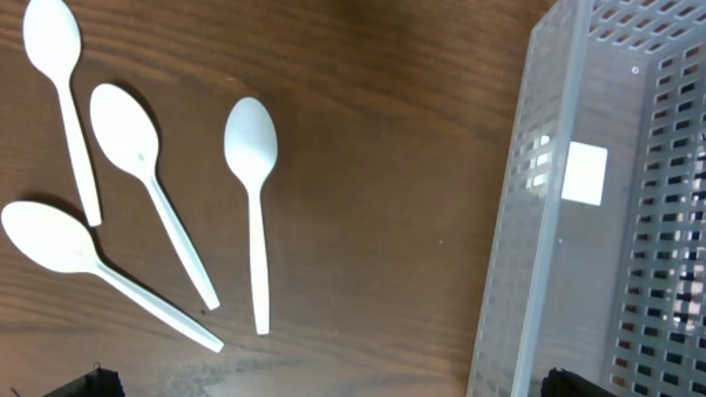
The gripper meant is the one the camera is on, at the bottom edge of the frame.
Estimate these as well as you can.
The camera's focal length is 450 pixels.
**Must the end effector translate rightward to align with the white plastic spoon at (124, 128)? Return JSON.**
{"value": false}

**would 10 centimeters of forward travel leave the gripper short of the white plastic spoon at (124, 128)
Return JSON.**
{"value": true}

